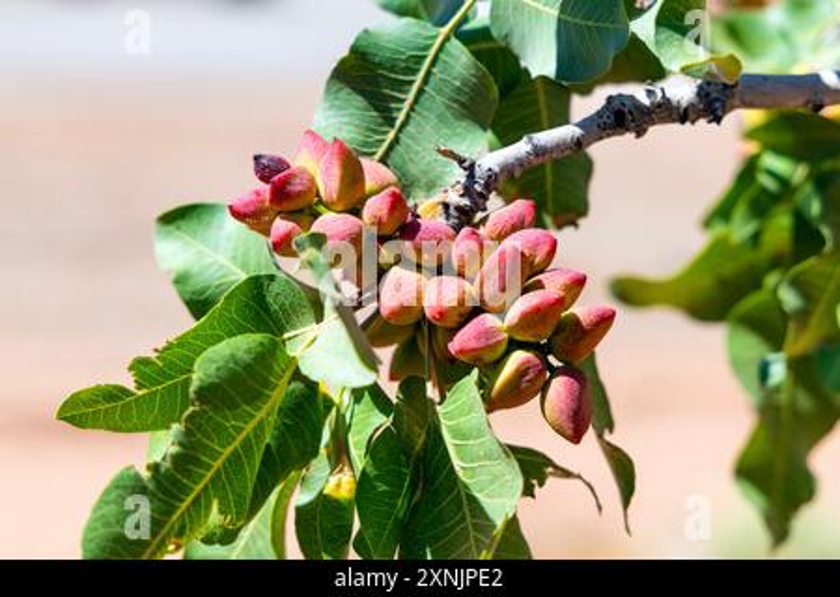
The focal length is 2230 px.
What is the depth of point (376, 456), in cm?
64.4
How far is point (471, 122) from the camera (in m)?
0.713
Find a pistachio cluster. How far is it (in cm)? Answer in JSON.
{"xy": [443, 280], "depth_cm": 63.1}
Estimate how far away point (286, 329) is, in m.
0.645
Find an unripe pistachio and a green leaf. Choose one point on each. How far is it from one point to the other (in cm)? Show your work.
Unripe pistachio: at (568, 403), depth ≈ 62.4 cm
Green leaf: at (182, 355), depth ≈ 64.2 cm
Difference across the image ≈ 11.1 cm
Depth difference = 64.2 - 62.4 = 1.8 cm
Straight-line distance = √(difference across the image² + depth difference²) = √(11.1² + 1.8²) = 11.2 cm
